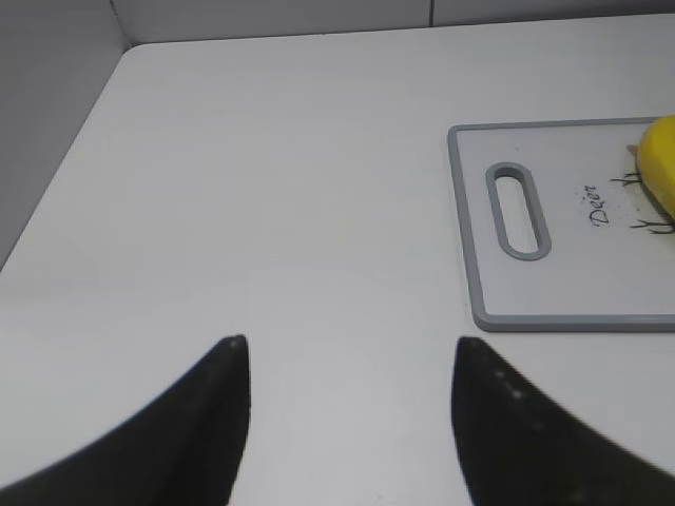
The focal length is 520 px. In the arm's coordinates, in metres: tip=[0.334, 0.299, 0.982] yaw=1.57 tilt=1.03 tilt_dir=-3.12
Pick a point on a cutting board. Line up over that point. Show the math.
Cutting board: pixel (589, 266)
Spot straight below the gripper: below the picture
Error right in the picture ≈ 0.177 m
Error up in the picture ≈ 0.180 m
Picture right, in the arm's axes = (cos(yaw), sin(yaw)) = (cos(1.57), sin(1.57)) = (0.001, 1.000)
Picture up, in the arm's axes = (-sin(yaw), cos(yaw)) = (-1.000, 0.001)
Move = error right * picture right + error up * picture up = 0.177 * (0.001, 1.000) + 0.180 * (-1.000, 0.001) = (-0.180, 0.177) m
Goal = tip + move = (0.334, 0.299) + (-0.180, 0.177) = (0.154, 0.476) m
Length of the move = sqrt((-0.180)^2 + 0.177^2) = 0.252 m
Already lined up (within 0.02 m)? 0.252 >= 0.02, so no
